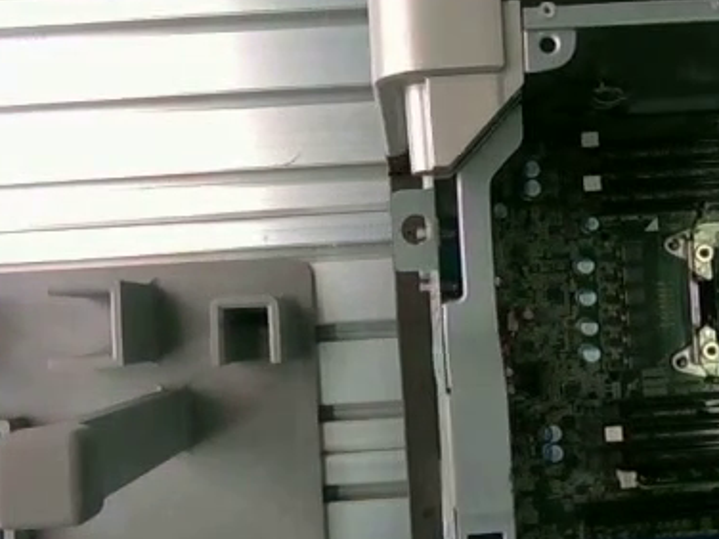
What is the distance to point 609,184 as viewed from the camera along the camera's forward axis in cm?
35.0

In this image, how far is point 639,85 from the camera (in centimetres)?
29.7

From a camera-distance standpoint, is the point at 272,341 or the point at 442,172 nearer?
the point at 442,172

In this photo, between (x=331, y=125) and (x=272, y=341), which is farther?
(x=331, y=125)

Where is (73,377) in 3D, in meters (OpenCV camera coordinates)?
(-0.139, 0.053, 0.383)

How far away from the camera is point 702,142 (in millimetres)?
350

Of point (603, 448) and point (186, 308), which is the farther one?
point (186, 308)

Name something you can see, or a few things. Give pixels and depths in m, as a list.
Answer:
- fixture [201,450]: 0.377 m

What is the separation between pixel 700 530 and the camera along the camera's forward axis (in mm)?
341

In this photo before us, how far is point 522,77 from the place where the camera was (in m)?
0.212

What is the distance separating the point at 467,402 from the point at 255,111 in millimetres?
231

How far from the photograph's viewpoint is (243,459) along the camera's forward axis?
0.375m

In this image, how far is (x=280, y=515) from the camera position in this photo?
37.3 cm

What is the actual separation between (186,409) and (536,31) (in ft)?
0.821

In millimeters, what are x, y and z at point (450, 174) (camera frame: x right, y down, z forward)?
(27, -28, 224)

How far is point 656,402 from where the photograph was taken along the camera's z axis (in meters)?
0.345

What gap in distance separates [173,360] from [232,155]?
106 mm

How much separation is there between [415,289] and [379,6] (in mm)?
163
